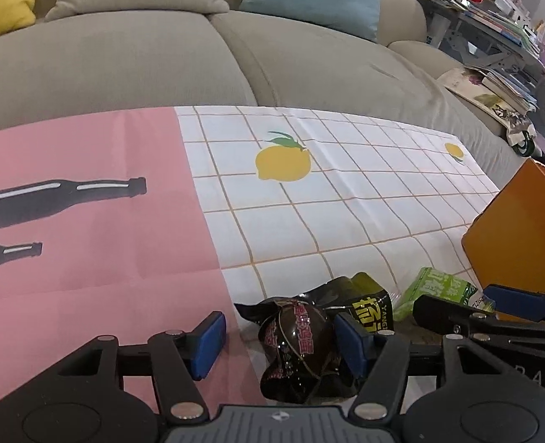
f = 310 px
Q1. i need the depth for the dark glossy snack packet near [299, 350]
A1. In camera coordinates, the dark glossy snack packet near [299, 350] has a depth of 121 mm.

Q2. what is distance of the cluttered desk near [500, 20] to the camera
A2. The camera is separated from the cluttered desk near [500, 20] by 759 mm.

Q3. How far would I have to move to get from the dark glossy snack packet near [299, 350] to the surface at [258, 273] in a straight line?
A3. The straight-line distance between the dark glossy snack packet near [299, 350] and the surface at [258, 273] is 73 mm.

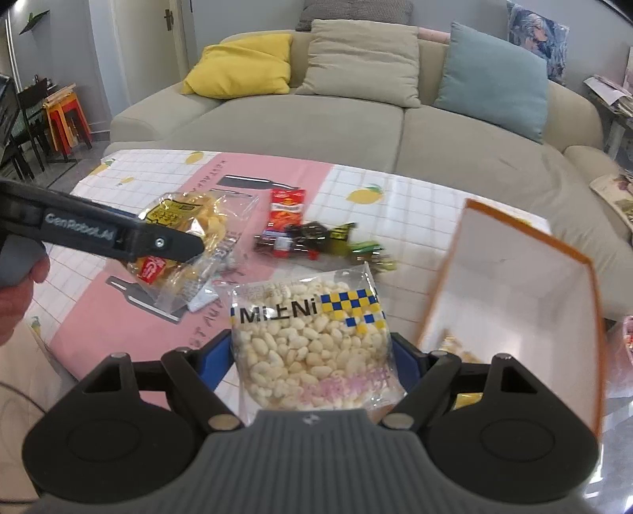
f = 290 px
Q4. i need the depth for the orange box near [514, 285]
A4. In camera coordinates, the orange box near [514, 285] has a depth of 371 mm.

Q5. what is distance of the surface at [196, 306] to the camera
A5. The camera is separated from the surface at [196, 306] by 364 mm.

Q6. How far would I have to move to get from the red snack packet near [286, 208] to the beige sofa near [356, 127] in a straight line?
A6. The straight-line distance between the red snack packet near [286, 208] and the beige sofa near [356, 127] is 418 mm.

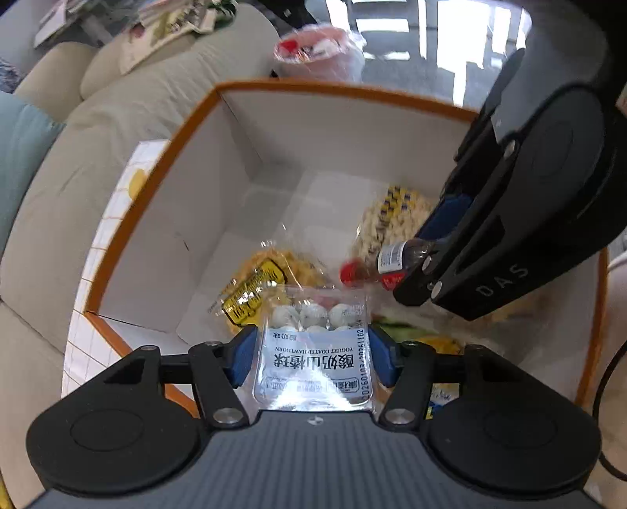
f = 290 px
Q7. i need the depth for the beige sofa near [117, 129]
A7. In camera coordinates, the beige sofa near [117, 129] has a depth of 425 mm.

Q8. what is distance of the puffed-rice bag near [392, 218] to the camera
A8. The camera is separated from the puffed-rice bag near [392, 218] by 216 mm.

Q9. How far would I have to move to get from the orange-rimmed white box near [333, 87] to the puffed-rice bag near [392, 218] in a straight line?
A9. The straight-line distance between the orange-rimmed white box near [333, 87] and the puffed-rice bag near [392, 218] is 106 mm.

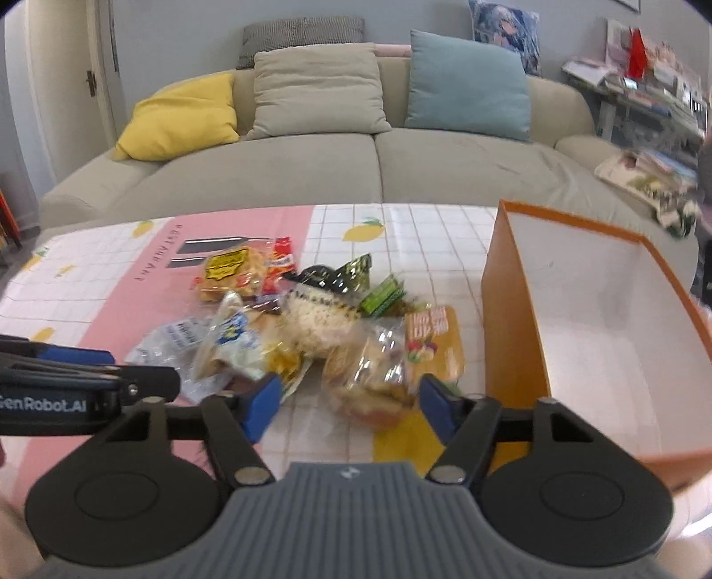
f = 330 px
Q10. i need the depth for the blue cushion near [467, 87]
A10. In camera coordinates, the blue cushion near [467, 87] has a depth of 898 mm.

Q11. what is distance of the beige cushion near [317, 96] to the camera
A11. The camera is separated from the beige cushion near [317, 96] by 896 mm.

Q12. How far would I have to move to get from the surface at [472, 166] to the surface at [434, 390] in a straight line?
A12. The straight-line distance between the surface at [472, 166] and the surface at [434, 390] is 725 mm.

